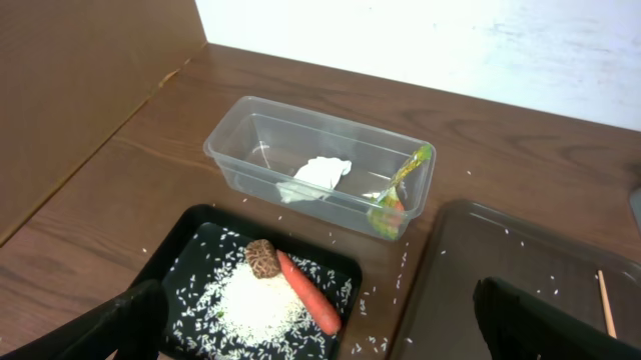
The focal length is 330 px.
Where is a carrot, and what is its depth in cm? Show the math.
Location: (322, 310)
Edges: (276, 251), (337, 332)
Size in the image = sqrt((337 - 276)**2 + (332 - 251)**2) = 101 px
True size ~ 13.3 cm
Depth = focal length * true size / size in the image = 330 * 13.3 / 101 = 43.5 cm
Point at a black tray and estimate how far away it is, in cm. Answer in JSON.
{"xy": [203, 221], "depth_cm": 49.3}
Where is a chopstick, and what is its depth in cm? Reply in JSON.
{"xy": [602, 279], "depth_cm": 44.1}
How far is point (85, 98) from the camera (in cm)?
55.6
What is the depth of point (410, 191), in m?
0.447
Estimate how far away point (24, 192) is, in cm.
50.3
